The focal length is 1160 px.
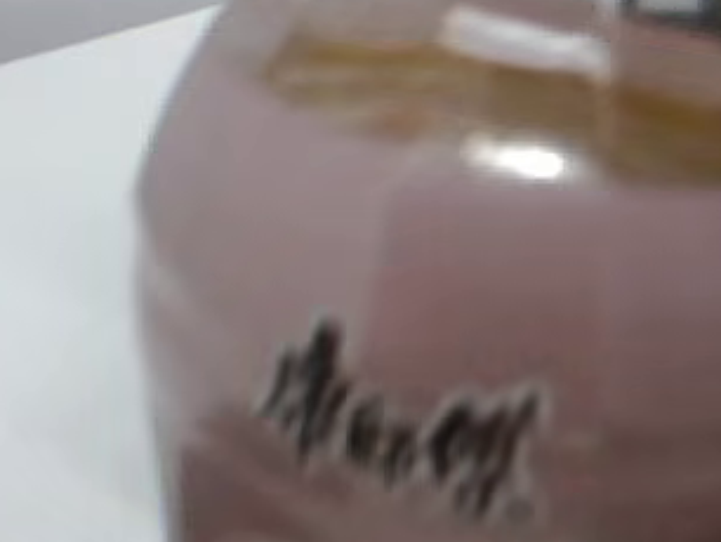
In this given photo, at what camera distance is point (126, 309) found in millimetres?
365

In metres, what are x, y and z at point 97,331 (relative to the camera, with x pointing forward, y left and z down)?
(0.351, 0.080, 0.018)

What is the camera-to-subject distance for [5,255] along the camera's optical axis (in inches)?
15.16

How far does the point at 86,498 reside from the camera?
28.4 centimetres

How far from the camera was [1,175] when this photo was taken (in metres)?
0.439

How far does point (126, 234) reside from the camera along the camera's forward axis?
1.340 ft

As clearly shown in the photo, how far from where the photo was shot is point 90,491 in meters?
0.286

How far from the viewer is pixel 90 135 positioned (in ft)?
1.586

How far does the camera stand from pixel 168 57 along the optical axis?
58.2cm

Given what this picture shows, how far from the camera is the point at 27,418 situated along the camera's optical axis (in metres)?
0.309
